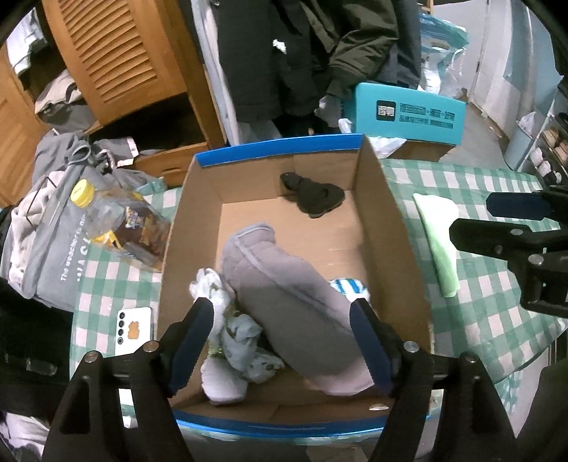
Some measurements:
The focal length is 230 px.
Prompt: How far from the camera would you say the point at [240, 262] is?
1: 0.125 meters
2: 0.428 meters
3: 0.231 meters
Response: 3

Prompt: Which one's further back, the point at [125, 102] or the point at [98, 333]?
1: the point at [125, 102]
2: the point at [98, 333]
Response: 1

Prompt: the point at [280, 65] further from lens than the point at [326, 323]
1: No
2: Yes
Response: 2

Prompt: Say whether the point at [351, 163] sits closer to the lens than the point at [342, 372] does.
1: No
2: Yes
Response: 1

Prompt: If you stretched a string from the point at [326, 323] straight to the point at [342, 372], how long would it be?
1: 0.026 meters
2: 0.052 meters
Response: 2

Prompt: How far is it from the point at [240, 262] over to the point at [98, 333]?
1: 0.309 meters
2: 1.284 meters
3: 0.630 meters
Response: 1

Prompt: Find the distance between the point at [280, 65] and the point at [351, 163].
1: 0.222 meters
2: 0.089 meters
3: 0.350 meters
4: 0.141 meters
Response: 3

